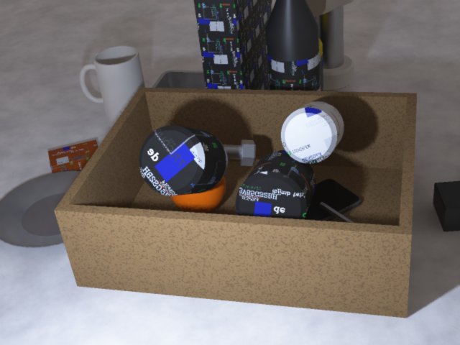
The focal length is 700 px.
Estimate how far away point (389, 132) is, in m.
0.980
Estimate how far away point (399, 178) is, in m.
0.992
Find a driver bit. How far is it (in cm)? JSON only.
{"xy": [334, 213], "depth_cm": 91.7}
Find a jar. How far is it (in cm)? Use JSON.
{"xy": [182, 160], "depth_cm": 80.7}
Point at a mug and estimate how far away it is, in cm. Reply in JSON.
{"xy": [115, 78], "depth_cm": 115.8}
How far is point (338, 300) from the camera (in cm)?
79.0
